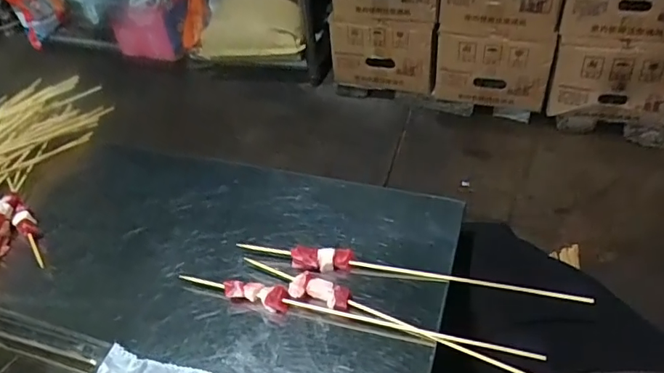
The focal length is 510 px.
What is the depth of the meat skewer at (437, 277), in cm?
42.9
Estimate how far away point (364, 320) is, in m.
0.394
